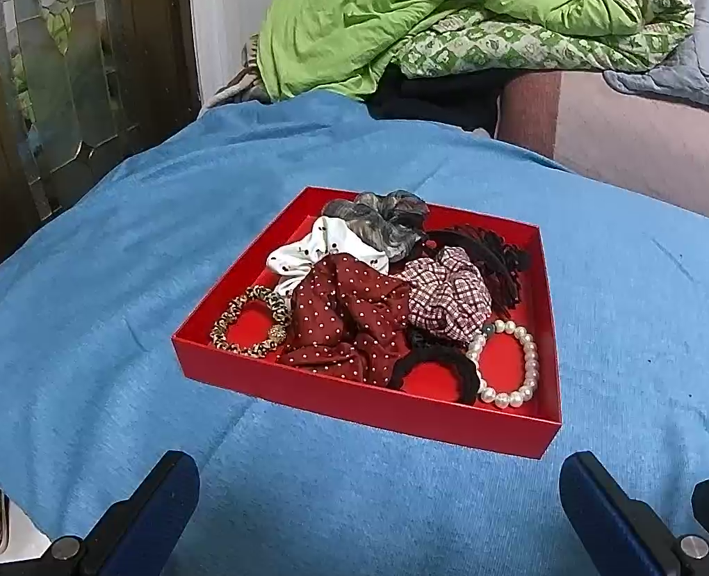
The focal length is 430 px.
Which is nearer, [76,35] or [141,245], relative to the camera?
[141,245]

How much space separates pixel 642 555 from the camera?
55mm

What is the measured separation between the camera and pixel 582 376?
272 millimetres

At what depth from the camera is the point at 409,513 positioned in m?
0.198

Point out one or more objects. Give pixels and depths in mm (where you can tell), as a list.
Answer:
- dark red dotted scrunchie (346, 315): 260 mm
- leopard-print band (252, 322)
- pink cushion (683, 158): 538 mm
- plaid scrunchie (450, 291): 288 mm
- pearl bracelet (513, 364)
- grey scrunchie (384, 218)

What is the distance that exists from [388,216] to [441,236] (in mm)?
49

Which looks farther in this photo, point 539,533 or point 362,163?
point 362,163

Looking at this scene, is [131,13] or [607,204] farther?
[131,13]

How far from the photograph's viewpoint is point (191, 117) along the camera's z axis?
1.125 metres

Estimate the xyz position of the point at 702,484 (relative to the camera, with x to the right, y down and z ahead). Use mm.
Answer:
(132, 72, 109)

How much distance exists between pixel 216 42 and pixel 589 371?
1.269 m

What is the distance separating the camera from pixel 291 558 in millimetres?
179

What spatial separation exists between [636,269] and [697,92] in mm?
426

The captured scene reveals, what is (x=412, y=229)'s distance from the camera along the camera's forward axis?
1.153ft

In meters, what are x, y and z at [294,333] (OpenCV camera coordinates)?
(-0.037, 0.027, 0.258)

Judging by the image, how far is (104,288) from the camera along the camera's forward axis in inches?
14.06

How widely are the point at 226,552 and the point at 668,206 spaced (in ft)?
2.337

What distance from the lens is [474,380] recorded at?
0.836 ft
